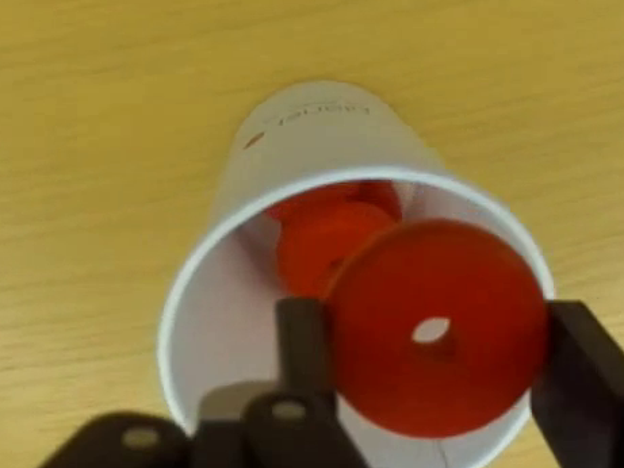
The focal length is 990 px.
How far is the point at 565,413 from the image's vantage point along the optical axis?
15.6 centimetres

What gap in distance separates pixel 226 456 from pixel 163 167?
7.94 inches

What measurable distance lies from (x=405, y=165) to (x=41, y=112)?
0.15 m

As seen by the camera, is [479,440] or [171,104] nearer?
[479,440]

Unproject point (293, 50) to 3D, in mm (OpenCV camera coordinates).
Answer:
(-6, -56, 302)

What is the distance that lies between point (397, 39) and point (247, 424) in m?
0.20

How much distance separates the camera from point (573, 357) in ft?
0.50

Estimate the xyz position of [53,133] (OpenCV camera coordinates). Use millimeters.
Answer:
(-82, -32, 308)

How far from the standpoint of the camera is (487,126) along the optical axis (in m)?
0.32

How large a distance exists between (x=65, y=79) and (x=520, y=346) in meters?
0.19

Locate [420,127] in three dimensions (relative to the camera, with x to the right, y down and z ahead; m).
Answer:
(0.034, -0.034, 0.315)

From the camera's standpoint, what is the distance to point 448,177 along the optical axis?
20.4 centimetres

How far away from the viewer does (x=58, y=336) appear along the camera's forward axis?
340mm

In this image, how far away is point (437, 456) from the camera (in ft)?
0.80

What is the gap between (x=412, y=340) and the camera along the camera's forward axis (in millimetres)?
159

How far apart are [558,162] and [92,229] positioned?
153 millimetres

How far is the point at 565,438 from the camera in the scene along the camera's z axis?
0.16 meters

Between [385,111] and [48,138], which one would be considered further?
[48,138]

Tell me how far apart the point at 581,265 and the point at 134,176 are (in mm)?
152

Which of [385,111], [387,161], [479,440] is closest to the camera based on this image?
[387,161]

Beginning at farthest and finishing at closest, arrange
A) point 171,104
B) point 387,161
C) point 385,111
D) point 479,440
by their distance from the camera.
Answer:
point 171,104 > point 385,111 > point 479,440 > point 387,161

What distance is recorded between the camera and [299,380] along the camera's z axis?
0.448 feet
